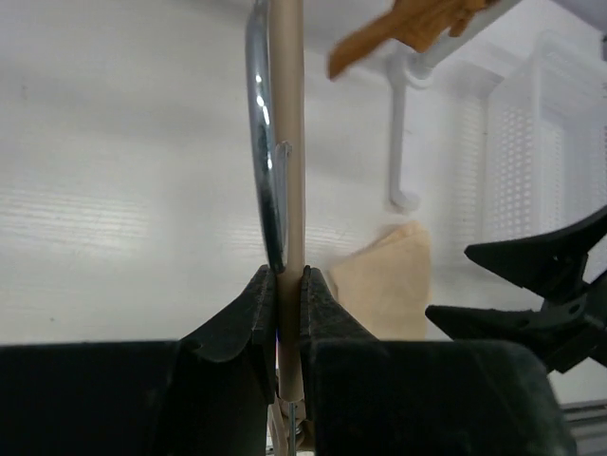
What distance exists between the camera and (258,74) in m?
0.11

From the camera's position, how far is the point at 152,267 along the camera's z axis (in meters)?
0.33

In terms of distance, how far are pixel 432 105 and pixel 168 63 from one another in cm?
34.0

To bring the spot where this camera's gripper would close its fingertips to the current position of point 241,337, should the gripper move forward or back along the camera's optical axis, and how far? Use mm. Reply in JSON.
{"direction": "back", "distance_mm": 70}

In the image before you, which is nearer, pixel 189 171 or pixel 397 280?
pixel 189 171

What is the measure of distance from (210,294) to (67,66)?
0.24 m

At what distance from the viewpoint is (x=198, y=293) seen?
0.35 m

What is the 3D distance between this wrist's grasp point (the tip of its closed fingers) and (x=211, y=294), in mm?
226

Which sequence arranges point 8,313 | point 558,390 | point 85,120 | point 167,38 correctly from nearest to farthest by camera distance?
1. point 8,313
2. point 85,120
3. point 167,38
4. point 558,390

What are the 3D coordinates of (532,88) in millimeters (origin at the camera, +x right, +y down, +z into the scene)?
(277, -177, 449)

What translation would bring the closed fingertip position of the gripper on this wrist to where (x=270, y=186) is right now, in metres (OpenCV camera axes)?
(-0.005, -0.030, -0.040)

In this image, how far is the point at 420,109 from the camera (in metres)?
0.47

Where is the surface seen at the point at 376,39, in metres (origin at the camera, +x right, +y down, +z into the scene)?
(0.047, -0.129, 0.246)

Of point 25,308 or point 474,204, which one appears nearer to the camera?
point 25,308

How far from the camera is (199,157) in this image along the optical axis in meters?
0.36

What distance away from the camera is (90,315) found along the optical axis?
0.31 m

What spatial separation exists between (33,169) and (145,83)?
4.86 inches

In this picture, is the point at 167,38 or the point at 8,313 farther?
the point at 167,38

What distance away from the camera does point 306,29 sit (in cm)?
43.0

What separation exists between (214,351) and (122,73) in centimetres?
35.1

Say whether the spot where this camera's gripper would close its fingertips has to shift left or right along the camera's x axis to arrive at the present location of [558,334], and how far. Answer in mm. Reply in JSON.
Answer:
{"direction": "right", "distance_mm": 162}

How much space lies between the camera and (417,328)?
455 millimetres

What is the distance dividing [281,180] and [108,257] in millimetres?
267

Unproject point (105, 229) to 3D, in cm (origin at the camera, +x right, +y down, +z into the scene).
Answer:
(-17.4, -0.3, 32.1)

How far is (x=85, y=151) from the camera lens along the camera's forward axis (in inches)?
12.59

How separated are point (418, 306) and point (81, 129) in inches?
15.87

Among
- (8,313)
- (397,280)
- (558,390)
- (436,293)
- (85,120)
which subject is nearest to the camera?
(8,313)
